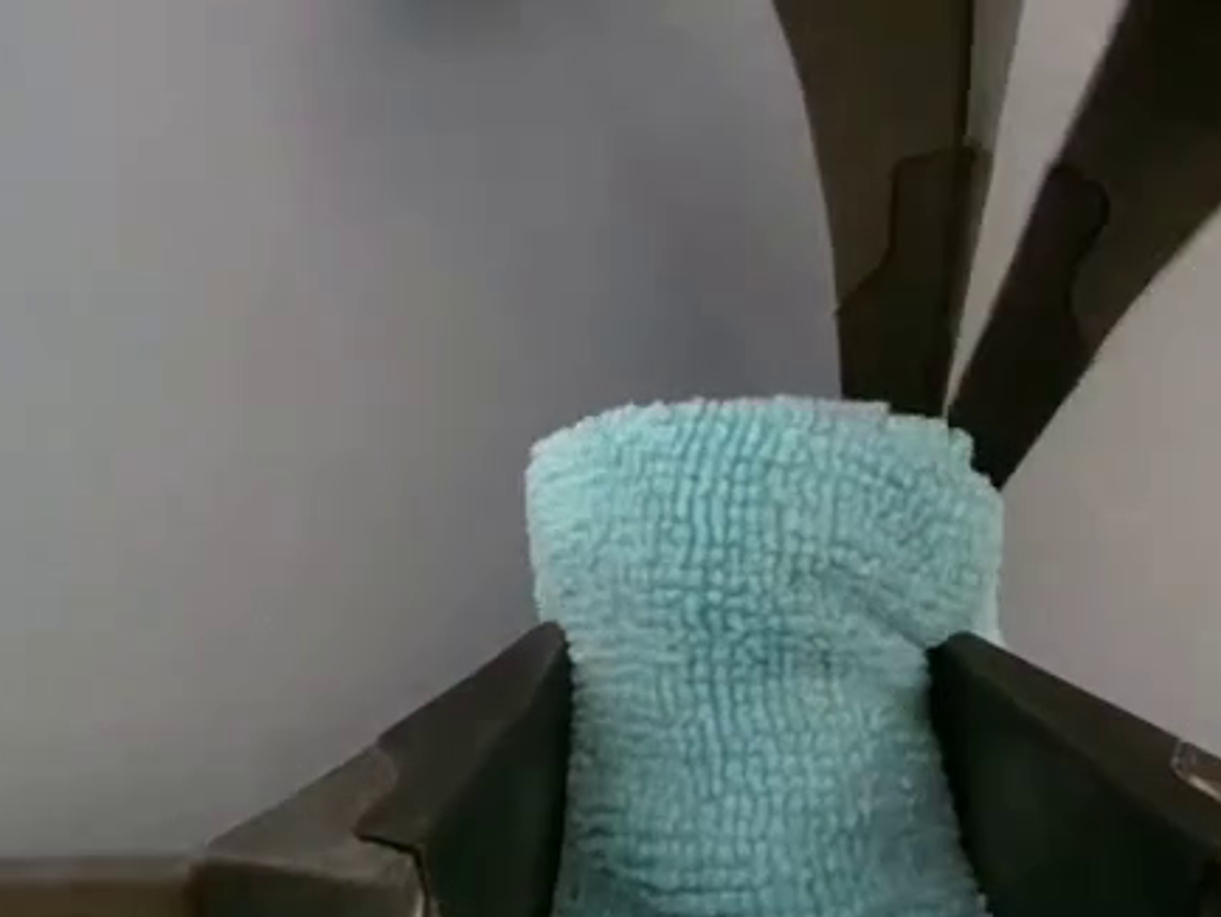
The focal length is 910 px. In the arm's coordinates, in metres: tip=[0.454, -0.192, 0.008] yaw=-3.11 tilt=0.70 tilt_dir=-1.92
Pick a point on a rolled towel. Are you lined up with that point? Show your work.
Rolled towel: pixel (761, 676)
Going straight down, the gripper lands at: (747, 673)
Error right in the picture ~ -0.006 m
Error up in the picture ~ -0.003 m
Picture right, in the arm's axes = (cos(yaw), sin(yaw)) = (cos(-3.11), sin(-3.11)) = (-1.000, -0.032)
Picture up, in the arm's axes = (-sin(yaw), cos(yaw)) = (0.032, -1.000)
Move = error right * picture right + error up * picture up = -0.006 * (-1.000, -0.032) + (-0.003) * (0.032, -1.000) = (0.006, 0.003) m
Goal = tip + move = (0.454, -0.192) + (0.006, 0.003) = (0.460, -0.189) m
Distance to move = sqrt(0.006**2 + 0.003**2) = 0.007 m
Lined up (within 0.02 m)? 0.007 < 0.02, so yes
